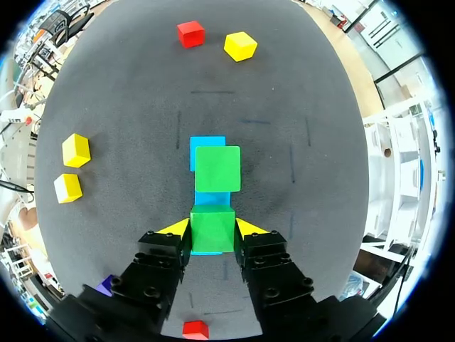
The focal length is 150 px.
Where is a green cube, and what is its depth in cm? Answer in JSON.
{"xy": [217, 162], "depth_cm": 9.7}
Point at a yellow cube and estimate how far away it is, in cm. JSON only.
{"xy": [240, 46], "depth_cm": 14.1}
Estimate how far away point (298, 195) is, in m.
0.163
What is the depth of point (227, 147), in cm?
9.9
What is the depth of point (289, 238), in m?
0.159
